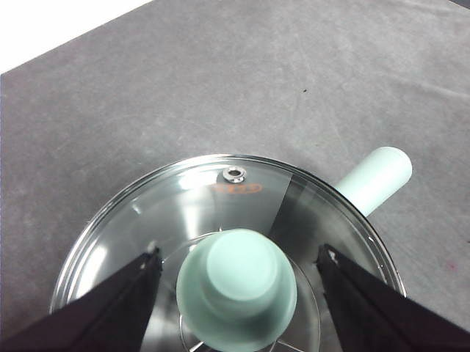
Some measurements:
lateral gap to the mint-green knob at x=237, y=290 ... left 0.2 centimetres
